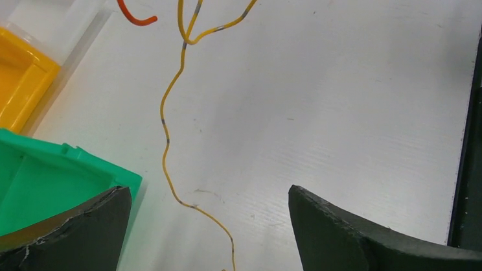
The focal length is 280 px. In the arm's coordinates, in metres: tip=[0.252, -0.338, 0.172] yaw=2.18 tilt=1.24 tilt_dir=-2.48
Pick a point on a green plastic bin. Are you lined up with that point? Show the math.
Green plastic bin: at (11, 178)
Spot straight below the gripper: (229, 228)
Offset right in the image ≈ -0.255 m
Offset up in the image ≈ 0.059 m
Image right, in the arm's axes = (cos(yaw), sin(yaw)) = (cos(2.18), sin(2.18)) = (-0.572, 0.820)
Image up, in the arm's axes = (-sin(yaw), cos(yaw)) = (-0.820, -0.572)
Move = offset right · image right + offset up · image up = -0.255 · (-0.572, 0.820) + 0.059 · (-0.820, -0.572) = (0.097, -0.243) m
Target = tip + move = (0.252, -0.338) + (0.097, -0.243) = (0.349, -0.581) m
Distance to move = √(0.097² + (-0.243)²) = 0.262 m
Lined up (within 0.02 m)? 0.262 ≥ 0.02, so no
